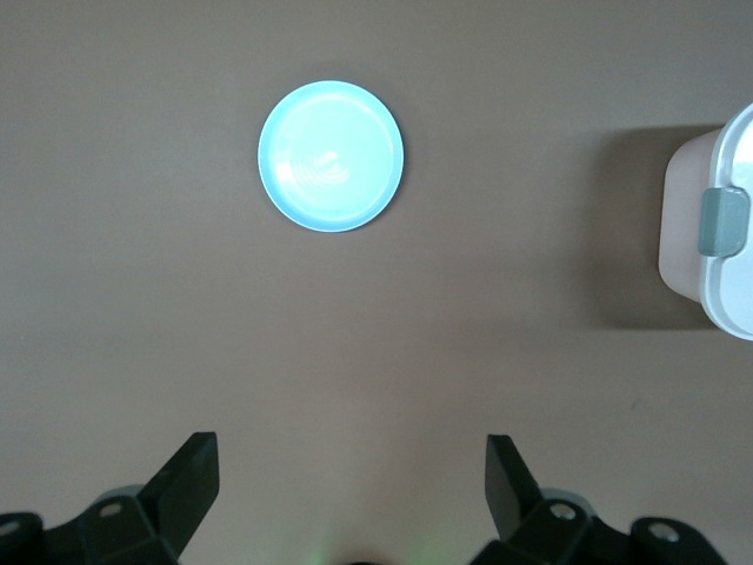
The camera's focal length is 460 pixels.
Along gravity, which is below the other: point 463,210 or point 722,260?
point 463,210
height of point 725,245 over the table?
15.9 centimetres
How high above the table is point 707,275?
14.9 centimetres
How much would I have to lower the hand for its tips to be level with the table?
45.6 centimetres
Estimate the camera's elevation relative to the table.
60.6 centimetres
